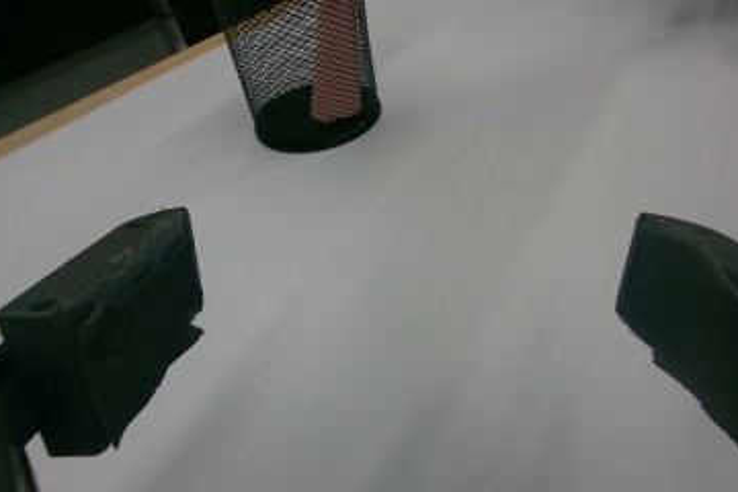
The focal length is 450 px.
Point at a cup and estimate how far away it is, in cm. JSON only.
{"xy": [306, 85], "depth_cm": 24.3}
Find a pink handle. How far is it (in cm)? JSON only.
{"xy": [339, 68], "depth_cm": 24.3}
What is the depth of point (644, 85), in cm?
27.1
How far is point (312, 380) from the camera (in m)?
0.154
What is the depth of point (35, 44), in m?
1.387
